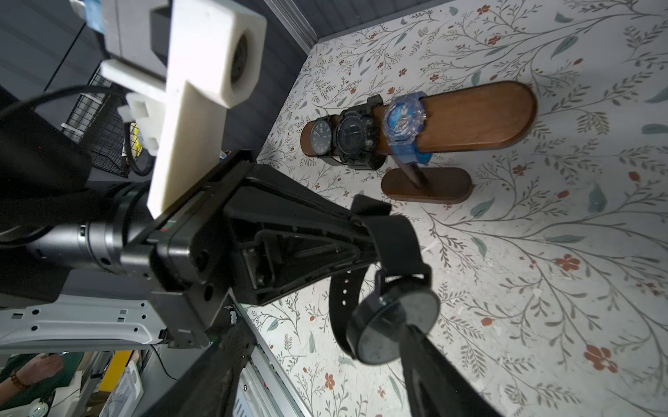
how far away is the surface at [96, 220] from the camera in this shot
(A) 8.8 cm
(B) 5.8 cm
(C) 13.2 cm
C
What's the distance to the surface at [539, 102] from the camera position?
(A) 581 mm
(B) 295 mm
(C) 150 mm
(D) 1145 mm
B
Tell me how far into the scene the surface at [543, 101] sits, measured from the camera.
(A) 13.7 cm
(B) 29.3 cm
B
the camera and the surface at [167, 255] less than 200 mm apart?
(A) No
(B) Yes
B
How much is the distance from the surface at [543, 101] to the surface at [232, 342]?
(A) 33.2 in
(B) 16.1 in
B
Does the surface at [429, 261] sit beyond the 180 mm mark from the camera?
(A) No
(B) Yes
B
